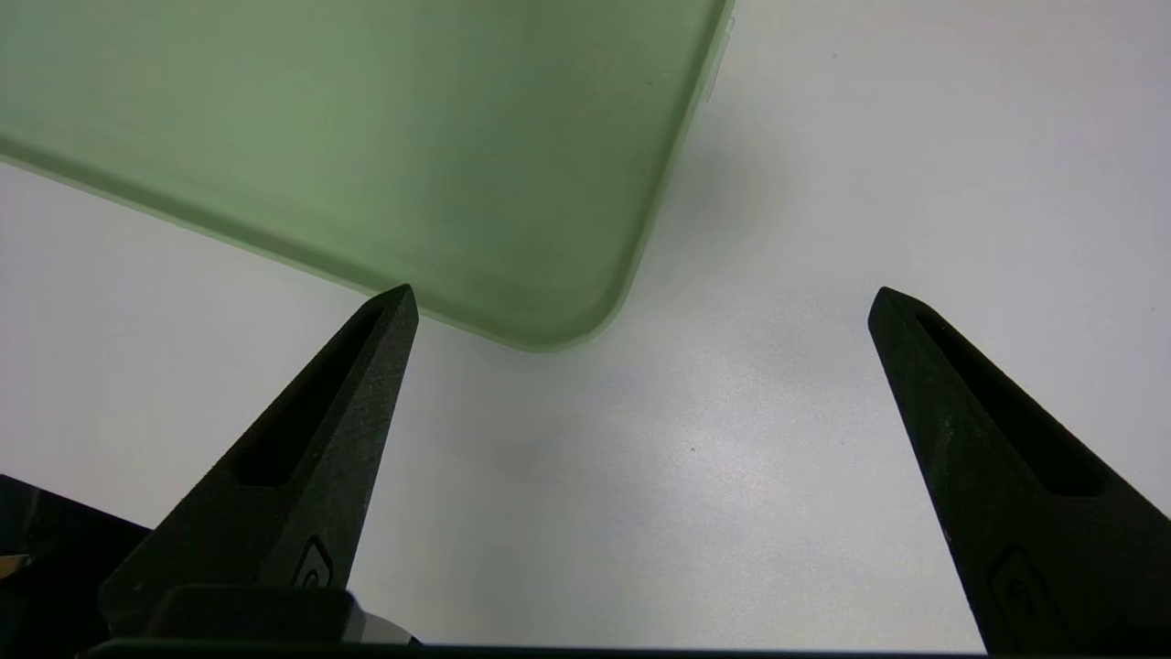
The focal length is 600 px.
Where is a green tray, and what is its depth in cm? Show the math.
Pixel: (412, 136)
Edges: (48, 175), (668, 175)
Span in pixels = 668 − 48 = 620 px
Actual span ≈ 25.3 cm
Depth = focal length × actual span / span in pixels = 600 × 25.3 / 620 = 24.5 cm
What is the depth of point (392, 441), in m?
0.25
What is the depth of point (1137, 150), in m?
0.21
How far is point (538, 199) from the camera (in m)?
0.23
